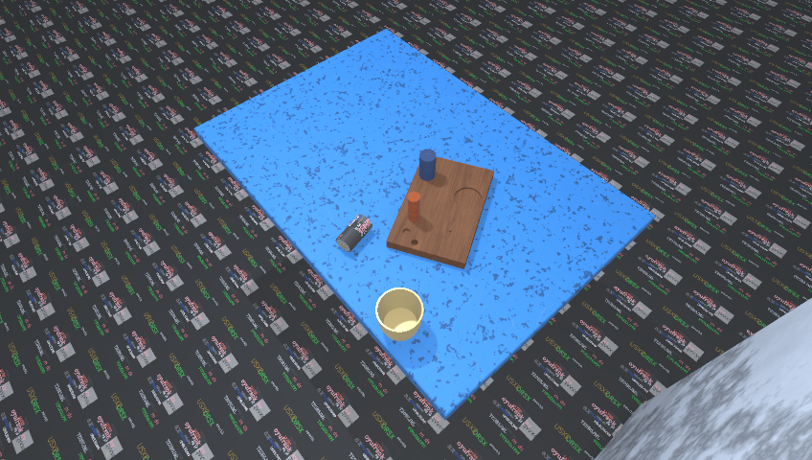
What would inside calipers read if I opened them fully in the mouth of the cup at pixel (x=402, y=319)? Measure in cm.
about 6.5 centimetres
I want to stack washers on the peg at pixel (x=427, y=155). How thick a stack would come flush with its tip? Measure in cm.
about 5.3 centimetres
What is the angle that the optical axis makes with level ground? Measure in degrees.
about 56 degrees
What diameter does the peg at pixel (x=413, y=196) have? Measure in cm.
about 2.2 centimetres
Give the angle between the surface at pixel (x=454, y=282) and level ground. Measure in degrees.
about 0 degrees
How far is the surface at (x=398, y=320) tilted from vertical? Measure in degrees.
about 90 degrees
